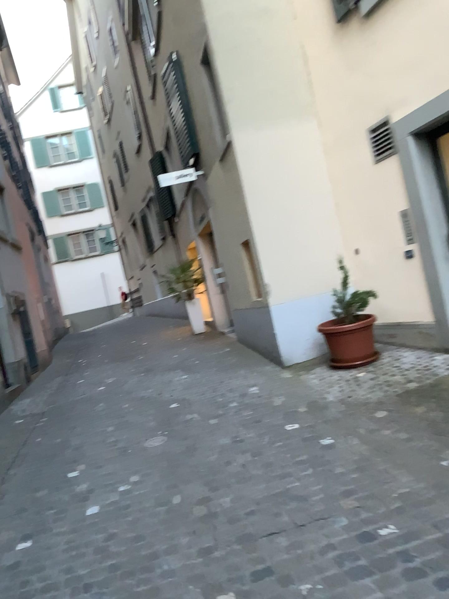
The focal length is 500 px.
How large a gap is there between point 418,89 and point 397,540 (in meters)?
3.71

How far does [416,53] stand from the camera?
171 inches

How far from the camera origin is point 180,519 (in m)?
2.72

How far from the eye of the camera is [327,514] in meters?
2.48

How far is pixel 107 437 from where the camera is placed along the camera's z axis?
4.37 metres

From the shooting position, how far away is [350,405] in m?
3.96

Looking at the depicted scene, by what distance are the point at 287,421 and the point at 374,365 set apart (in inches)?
52.2

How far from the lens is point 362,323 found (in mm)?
4887

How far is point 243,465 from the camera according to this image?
3.24 metres

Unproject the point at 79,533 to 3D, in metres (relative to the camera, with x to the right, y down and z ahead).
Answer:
(-0.80, 1.34, 2.78)

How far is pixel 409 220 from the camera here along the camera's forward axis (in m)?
4.72

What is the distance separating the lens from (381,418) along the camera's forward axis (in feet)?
11.7

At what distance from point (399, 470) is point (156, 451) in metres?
1.82

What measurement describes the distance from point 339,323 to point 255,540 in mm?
2893

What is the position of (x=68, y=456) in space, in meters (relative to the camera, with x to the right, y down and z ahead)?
(-1.28, 1.34, 4.09)

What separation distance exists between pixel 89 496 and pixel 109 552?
78 centimetres

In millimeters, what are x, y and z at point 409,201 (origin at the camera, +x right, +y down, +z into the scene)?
(1716, -846, 4594)
